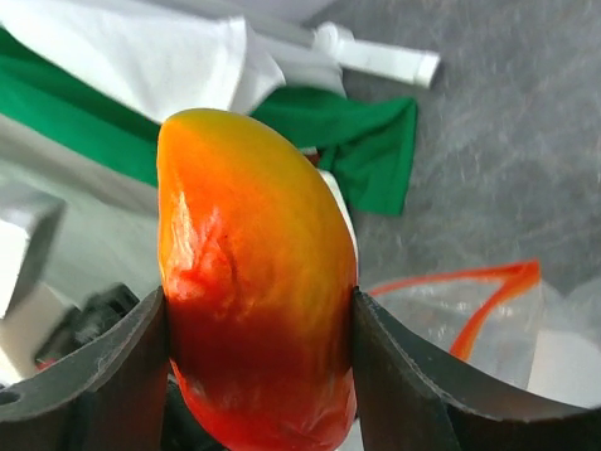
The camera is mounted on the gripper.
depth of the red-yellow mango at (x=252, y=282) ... 0.12 meters
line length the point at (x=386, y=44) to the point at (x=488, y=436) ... 0.55 meters
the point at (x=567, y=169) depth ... 0.37 meters
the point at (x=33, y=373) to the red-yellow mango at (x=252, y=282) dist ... 0.10 meters
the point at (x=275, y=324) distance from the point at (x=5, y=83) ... 0.24 meters
